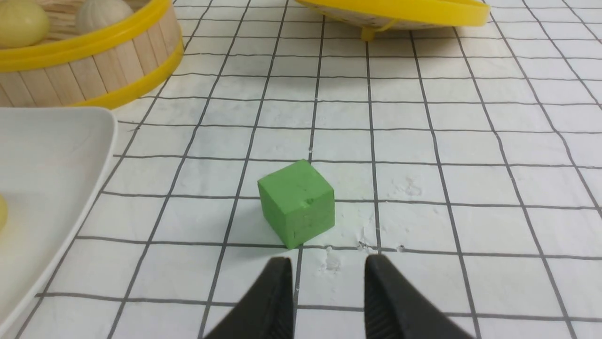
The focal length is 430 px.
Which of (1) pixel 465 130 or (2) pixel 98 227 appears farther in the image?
(1) pixel 465 130

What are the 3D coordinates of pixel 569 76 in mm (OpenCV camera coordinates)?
(232, -84, 369)

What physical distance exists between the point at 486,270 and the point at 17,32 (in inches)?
14.84

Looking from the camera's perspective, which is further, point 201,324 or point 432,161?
point 432,161

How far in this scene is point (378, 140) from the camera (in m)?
0.316

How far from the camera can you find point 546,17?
17.77 inches

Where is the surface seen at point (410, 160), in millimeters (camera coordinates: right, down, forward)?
(77, -9, 298)

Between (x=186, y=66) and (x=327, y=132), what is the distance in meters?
0.164

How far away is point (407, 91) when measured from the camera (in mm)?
360

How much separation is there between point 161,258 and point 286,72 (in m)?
0.212

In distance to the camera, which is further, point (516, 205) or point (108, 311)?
point (516, 205)

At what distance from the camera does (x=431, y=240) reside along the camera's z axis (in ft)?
0.813

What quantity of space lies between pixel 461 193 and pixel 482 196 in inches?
0.49

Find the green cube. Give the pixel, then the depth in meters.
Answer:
[297,203], 0.229 meters

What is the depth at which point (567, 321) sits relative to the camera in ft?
0.688

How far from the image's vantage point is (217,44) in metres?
0.432

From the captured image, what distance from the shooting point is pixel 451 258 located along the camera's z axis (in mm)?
238

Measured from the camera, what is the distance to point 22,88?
31.8 centimetres
